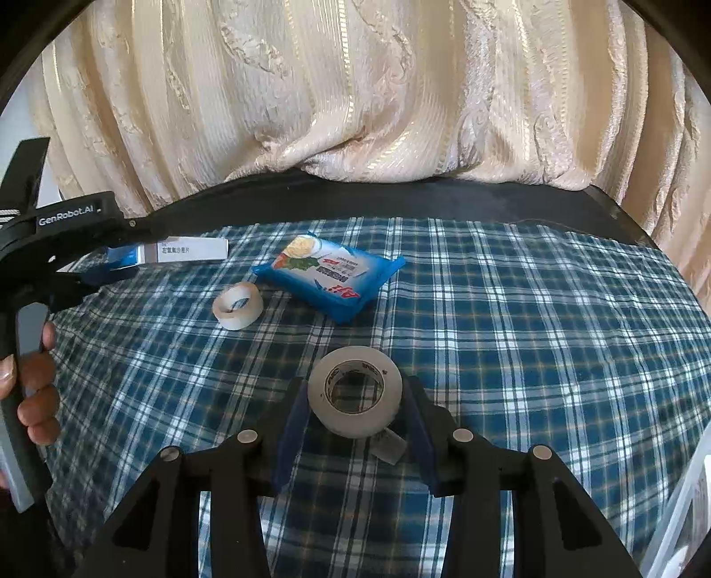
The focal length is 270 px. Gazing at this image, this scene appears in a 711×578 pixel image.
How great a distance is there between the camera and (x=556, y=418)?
110mm

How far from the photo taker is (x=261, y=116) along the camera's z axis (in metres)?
0.286

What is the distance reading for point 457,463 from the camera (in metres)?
0.066

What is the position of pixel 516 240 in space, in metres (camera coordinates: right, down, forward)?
(0.145, -0.066, 0.213)

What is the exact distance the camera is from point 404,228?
238 millimetres

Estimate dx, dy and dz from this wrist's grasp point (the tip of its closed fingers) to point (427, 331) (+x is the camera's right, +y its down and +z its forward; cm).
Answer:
(4.1, -2.5, 3.1)

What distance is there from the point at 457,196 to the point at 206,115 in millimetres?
365

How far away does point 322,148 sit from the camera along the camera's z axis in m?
0.301

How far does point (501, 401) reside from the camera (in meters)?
0.124

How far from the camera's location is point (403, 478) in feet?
0.351

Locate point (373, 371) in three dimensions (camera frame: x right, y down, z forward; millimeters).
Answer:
(8, 28, 128)

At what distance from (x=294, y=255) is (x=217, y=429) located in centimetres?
12.8

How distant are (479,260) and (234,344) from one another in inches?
7.56

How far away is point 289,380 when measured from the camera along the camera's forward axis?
149 mm

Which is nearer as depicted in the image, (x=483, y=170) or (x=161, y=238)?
(x=161, y=238)

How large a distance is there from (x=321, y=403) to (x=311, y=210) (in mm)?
227

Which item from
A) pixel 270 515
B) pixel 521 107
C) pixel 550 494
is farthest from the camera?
pixel 521 107

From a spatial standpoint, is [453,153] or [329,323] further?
[453,153]

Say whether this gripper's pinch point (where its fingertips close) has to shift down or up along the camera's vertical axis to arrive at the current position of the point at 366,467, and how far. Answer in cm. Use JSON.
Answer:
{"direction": "down", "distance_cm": 3.5}

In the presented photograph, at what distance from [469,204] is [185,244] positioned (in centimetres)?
27.5

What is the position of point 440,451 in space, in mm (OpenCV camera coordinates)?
(24, 40, 69)

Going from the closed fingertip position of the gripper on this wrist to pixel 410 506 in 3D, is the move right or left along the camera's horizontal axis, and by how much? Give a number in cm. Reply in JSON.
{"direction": "right", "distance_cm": 2.2}

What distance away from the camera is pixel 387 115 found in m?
0.284

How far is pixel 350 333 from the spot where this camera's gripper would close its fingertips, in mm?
44

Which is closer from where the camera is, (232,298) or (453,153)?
(232,298)

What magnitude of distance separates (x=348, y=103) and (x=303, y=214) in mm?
158

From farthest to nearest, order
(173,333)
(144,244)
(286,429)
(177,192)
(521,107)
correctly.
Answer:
(177,192) → (521,107) → (173,333) → (144,244) → (286,429)
